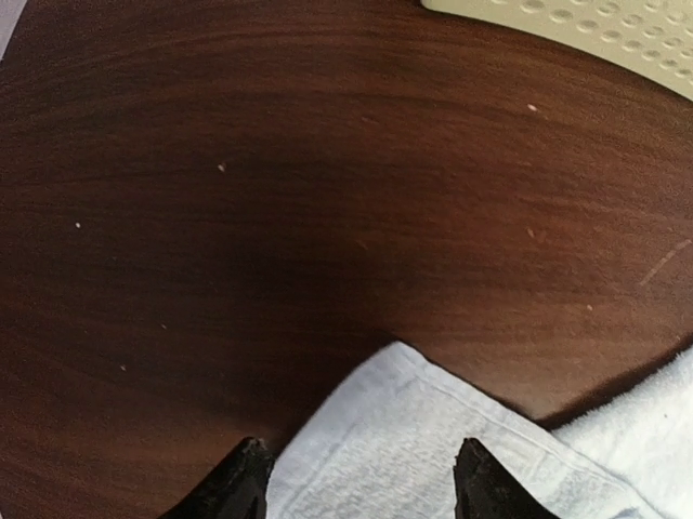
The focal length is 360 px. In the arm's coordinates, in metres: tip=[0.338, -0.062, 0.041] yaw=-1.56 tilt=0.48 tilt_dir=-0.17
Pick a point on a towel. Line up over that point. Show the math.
Towel: at (374, 454)
Spot straight below the gripper: (351, 421)
Error right in the picture ~ 0.009 m
Error up in the picture ~ -0.015 m
Picture right, in the arm's axes = (cos(yaw), sin(yaw)) = (cos(-1.56), sin(-1.56)) = (0.011, -1.000)
Picture up, in the arm's axes = (-sin(yaw), cos(yaw)) = (1.000, 0.011)
Move = error right * picture right + error up * picture up = 0.009 * (0.011, -1.000) + (-0.015) * (1.000, 0.011) = (-0.015, -0.009) m
Target = tip + move = (0.338, -0.062) + (-0.015, -0.009) = (0.323, -0.071) m
Distance to move = sqrt((-0.015)**2 + (-0.009)**2) = 0.017 m
Lined up before the move (within 0.02 m)? 0.017 < 0.02, so yes
